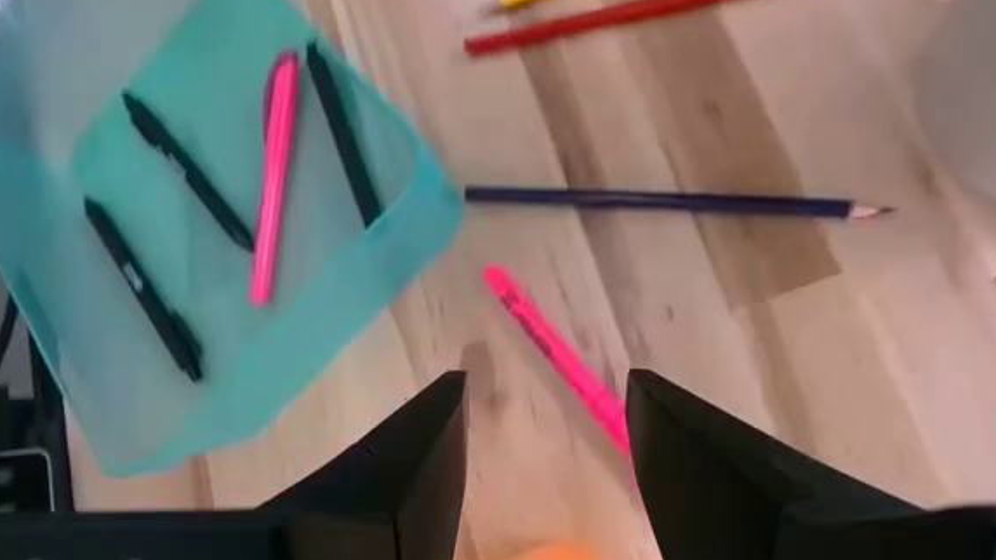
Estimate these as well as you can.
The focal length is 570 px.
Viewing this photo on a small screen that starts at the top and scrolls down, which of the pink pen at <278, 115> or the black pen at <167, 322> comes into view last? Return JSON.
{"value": "the black pen"}
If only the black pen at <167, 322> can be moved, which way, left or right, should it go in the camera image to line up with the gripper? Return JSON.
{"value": "right"}
